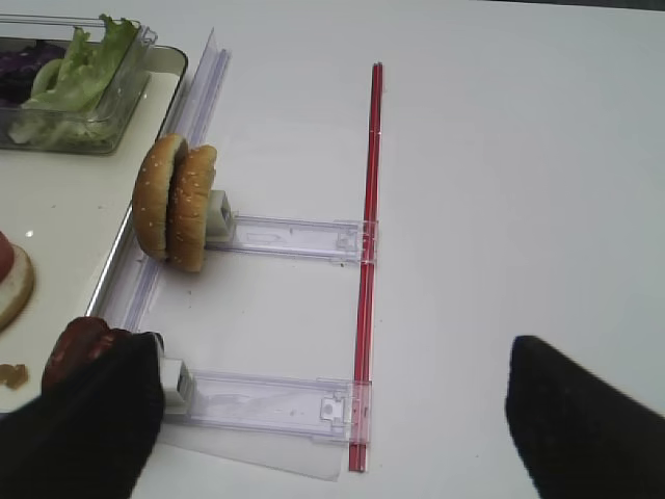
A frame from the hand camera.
Need to know: does aligning with the tray at (63, 202) require a leftward move of the jaws? Write 1 for yes and 0 for no. Answer: 1
What forward distance along the tool axis separates the fingertips from the tray at (63, 202)? Answer: roughly 301 millimetres
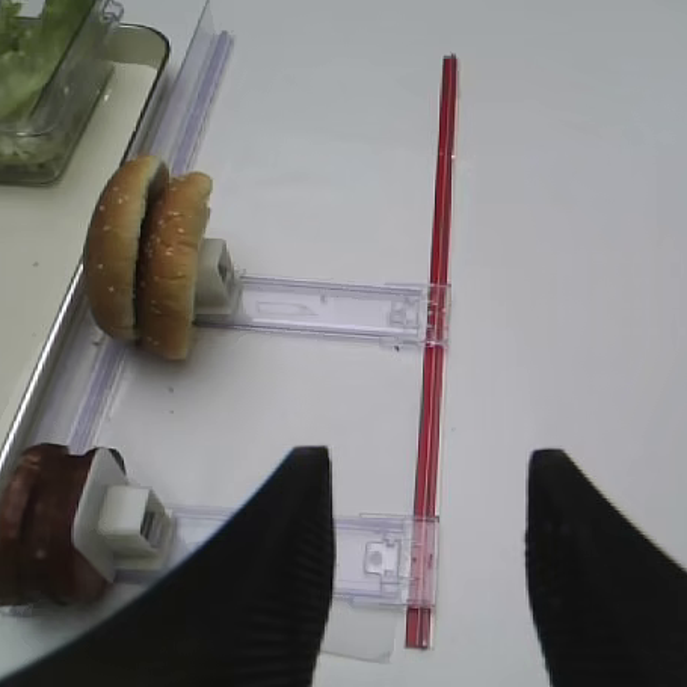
Need to know: does aligning with the tray at (12, 237) require a leftward move of the jaws? Write 1 for yes and 0 for no. Answer: 1
What forward distance along the tool axis separates the fingertips from the tray at (12, 237)? Answer: roughly 302 millimetres
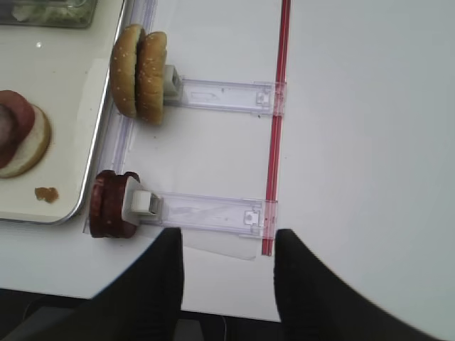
Need to know: does aligning with the tray at (57, 67) require a leftward move of the jaws? Write 1 for yes and 0 for no. Answer: 1
What forward distance along the tool axis separates the fingertips from the tray at (57, 67)? Answer: roughly 314 millimetres
